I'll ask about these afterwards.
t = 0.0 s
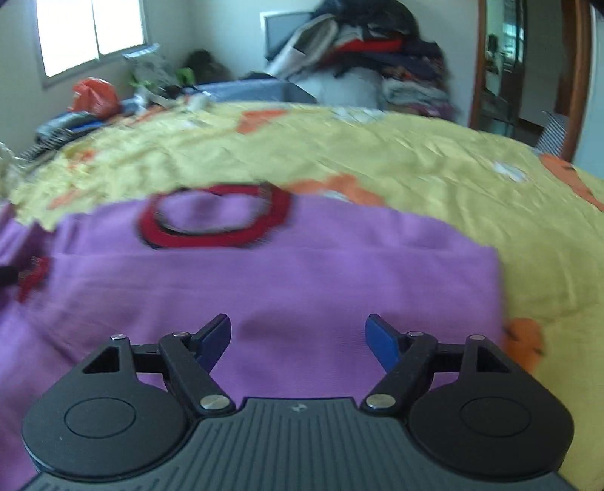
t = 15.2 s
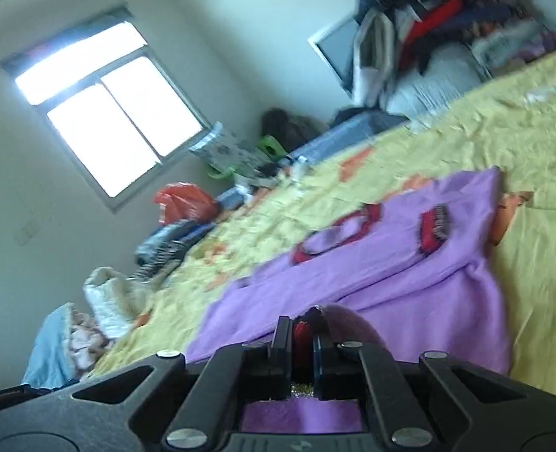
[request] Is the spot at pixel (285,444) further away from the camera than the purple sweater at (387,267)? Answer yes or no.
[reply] no
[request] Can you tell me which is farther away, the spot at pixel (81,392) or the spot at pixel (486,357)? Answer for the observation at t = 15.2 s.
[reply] The spot at pixel (486,357) lies farther out.
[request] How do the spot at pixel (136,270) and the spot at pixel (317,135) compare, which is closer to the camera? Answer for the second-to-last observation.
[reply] The spot at pixel (136,270), I think.
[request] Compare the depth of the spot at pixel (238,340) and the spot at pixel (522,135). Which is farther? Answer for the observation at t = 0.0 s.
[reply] I'd go with the spot at pixel (522,135).
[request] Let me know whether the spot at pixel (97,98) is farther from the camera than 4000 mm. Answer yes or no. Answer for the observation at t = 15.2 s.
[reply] no
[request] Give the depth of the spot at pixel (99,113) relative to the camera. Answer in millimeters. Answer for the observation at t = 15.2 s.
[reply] Approximately 2623 mm.
